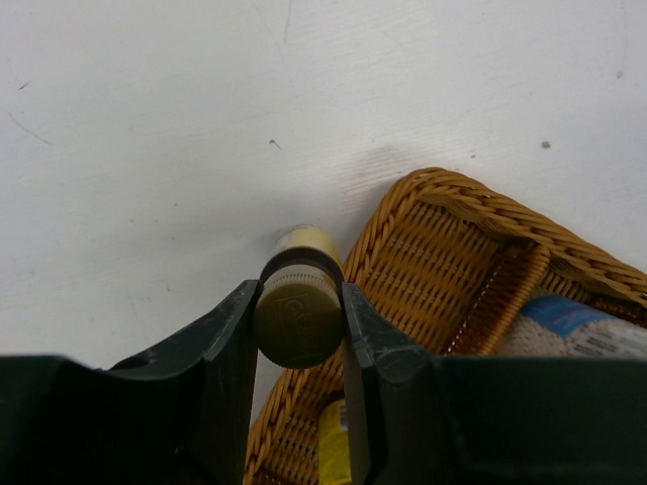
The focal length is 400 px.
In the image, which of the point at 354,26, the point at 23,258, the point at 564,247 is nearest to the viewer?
the point at 564,247

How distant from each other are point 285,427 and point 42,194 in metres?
0.266

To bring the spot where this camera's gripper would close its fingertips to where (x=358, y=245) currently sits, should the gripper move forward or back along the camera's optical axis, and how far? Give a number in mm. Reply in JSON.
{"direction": "forward", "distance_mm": 98}

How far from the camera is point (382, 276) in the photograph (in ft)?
0.986

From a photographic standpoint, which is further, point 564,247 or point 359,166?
point 359,166

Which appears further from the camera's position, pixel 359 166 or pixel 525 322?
pixel 359 166

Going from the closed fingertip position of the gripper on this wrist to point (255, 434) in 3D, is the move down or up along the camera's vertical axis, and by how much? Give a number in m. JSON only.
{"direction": "down", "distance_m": 0.108}

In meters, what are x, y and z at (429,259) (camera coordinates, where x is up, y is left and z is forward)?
(-0.010, -0.085, 0.299)

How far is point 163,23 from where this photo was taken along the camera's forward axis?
29.6 cm

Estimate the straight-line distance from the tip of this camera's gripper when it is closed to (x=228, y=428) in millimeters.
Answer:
62

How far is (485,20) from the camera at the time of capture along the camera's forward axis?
0.292m

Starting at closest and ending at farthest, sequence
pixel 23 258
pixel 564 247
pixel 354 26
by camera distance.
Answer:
pixel 564 247 < pixel 354 26 < pixel 23 258

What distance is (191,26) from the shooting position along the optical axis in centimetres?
29.6

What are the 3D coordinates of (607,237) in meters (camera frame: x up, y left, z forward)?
(0.006, -0.226, 0.304)

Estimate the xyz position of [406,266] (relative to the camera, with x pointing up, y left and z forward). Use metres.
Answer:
(-0.015, -0.069, 0.300)

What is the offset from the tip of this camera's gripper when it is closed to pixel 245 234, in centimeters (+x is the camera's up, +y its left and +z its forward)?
(2.6, 5.0, 16.0)

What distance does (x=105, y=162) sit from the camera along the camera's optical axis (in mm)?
306

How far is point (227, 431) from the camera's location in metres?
0.095

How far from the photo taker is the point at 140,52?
298 mm

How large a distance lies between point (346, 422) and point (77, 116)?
0.302 metres

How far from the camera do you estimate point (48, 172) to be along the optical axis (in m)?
0.307

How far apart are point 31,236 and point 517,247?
0.369 m

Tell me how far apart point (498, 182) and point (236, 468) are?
0.909 feet

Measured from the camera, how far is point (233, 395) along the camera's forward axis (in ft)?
0.330

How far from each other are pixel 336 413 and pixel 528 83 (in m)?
0.282

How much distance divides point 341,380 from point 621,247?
0.241m
